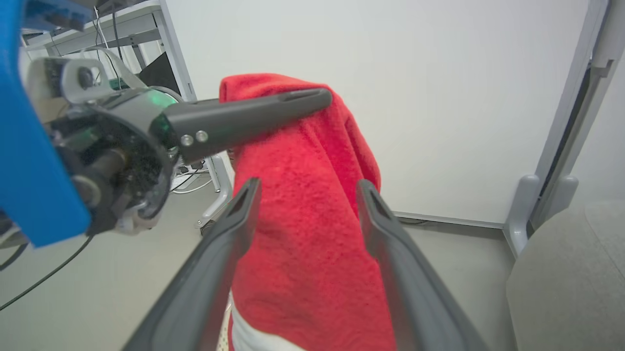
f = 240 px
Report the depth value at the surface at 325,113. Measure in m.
0.122 metres
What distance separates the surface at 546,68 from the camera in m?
0.449 metres
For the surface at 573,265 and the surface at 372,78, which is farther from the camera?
the surface at 372,78
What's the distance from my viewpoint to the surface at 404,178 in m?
0.678 metres
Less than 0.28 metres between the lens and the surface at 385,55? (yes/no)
no
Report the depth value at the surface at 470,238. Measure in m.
0.721 metres
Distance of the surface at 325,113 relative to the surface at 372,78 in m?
0.512 metres
